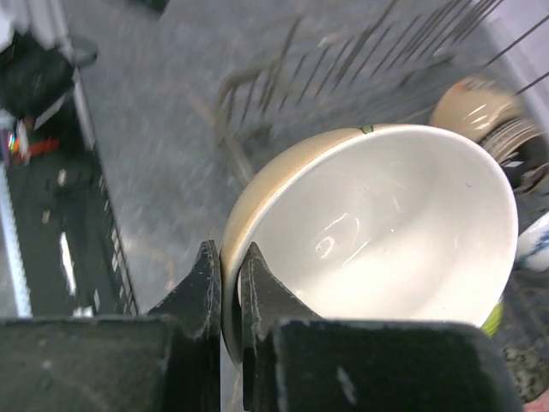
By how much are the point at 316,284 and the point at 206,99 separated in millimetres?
422

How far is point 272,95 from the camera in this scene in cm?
56.4

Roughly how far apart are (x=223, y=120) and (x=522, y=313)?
1.644 ft

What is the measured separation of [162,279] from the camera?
454mm

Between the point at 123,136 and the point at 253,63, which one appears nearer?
the point at 123,136

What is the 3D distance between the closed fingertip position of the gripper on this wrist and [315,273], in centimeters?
4.9

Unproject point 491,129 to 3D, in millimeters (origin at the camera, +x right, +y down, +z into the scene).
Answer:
(263, -94, 480)

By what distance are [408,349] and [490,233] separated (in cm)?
14.9

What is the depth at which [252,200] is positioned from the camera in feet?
0.396

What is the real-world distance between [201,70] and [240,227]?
1.605 ft

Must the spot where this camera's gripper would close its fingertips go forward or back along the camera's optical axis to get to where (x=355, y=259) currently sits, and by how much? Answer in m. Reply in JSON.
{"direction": "forward", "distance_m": 0.035}

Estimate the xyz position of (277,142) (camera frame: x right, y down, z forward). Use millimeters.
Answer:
(3, -93, 544)

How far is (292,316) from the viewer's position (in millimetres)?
77

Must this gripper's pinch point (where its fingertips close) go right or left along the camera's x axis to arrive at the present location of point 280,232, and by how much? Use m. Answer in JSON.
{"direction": "right", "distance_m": 0.019}

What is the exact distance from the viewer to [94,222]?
1.479 feet

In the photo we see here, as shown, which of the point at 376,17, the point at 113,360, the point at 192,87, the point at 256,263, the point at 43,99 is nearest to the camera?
the point at 113,360

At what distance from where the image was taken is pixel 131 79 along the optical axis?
1.700 feet

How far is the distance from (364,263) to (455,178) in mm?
56

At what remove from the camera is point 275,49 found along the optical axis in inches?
23.17

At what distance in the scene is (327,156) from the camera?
11.6 cm

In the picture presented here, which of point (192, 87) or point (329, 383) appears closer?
point (329, 383)

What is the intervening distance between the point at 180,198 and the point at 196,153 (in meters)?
0.070

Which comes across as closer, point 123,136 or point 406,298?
point 406,298

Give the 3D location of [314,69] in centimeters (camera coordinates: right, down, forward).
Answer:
(6.1, -21.4, 59.3)

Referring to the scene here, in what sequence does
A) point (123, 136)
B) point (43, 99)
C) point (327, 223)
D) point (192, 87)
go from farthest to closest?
point (192, 87), point (123, 136), point (43, 99), point (327, 223)

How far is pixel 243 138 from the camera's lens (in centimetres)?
53.3

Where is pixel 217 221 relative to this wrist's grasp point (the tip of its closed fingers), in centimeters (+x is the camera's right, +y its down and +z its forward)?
(-6.0, 0.4, 34.2)
